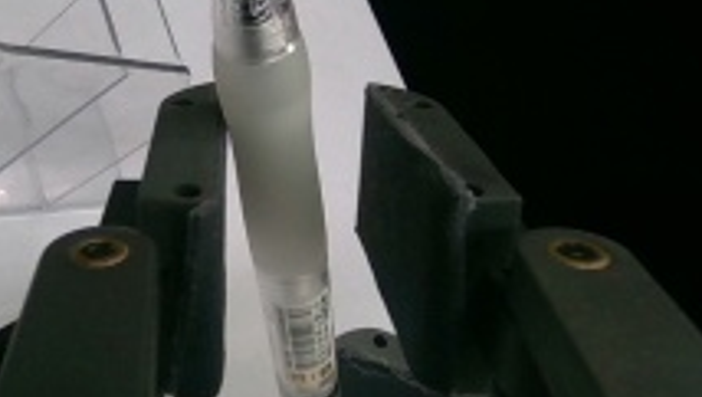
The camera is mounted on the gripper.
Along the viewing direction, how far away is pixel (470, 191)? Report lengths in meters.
Approximately 0.078 m.
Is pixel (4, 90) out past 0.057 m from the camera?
yes
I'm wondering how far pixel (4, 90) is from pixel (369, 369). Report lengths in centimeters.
My estimate is 9.9 cm.
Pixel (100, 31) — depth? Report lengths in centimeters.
Around 20.9 cm.
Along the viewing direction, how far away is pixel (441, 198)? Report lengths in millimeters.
Roughly 81 mm.
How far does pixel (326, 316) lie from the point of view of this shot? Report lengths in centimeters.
The depth is 12.0 cm.
